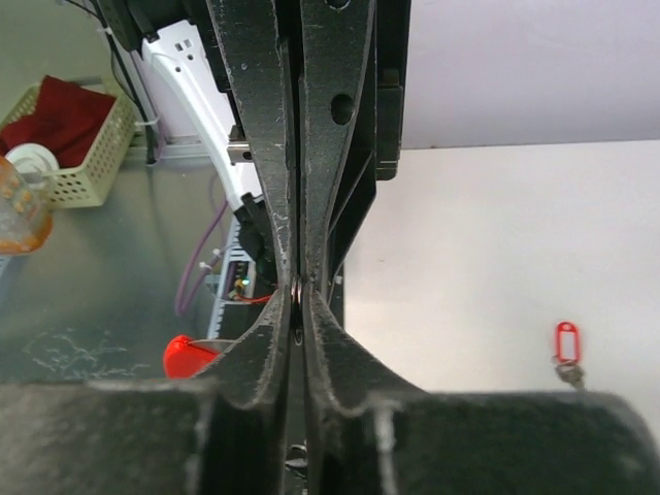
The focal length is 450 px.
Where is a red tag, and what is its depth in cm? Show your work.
Location: (568, 353)
Edge pixels: (567, 322), (567, 362)
Size in pixels = 362 - 322 = 40 px
Actual size ≈ 4.5 cm
Distance from the camera = focal length × actual size / size in pixels = 450 × 4.5 / 40 = 50.6 cm
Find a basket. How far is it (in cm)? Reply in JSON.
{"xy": [83, 183], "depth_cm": 66.8}
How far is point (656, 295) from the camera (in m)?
0.52
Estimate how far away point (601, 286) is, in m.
0.53
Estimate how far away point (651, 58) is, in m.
0.66
